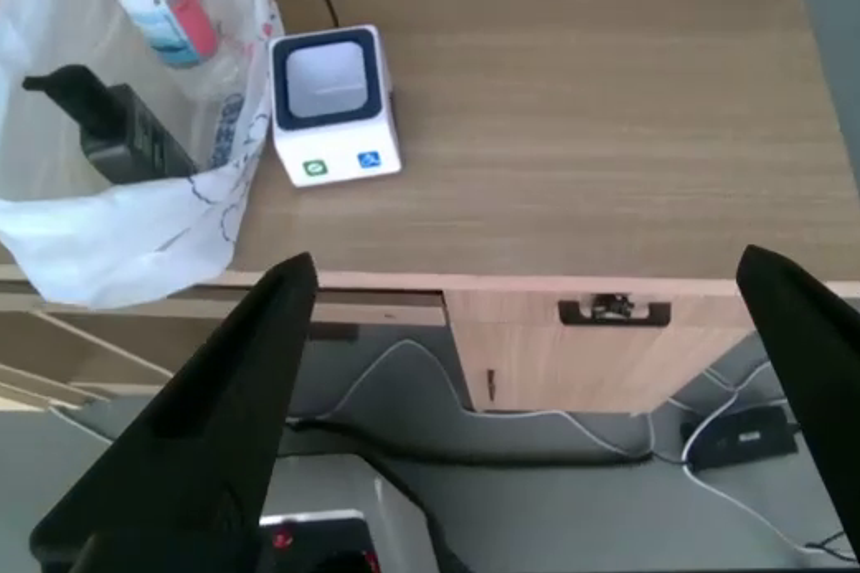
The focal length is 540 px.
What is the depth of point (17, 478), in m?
1.047
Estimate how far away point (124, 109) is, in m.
0.382
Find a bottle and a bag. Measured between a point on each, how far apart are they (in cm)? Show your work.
Bottle: pixel (132, 151), depth ≈ 38.1 cm
Bag: pixel (111, 245), depth ≈ 38.8 cm
Difference across the image ≈ 6.9 cm
Depth difference = 38.8 - 38.1 = 0.7 cm
Distance = sqrt(difference across the image^2 + depth difference^2) = sqrt(6.9^2 + 0.7^2) = 6.9 cm
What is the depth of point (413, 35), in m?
0.540
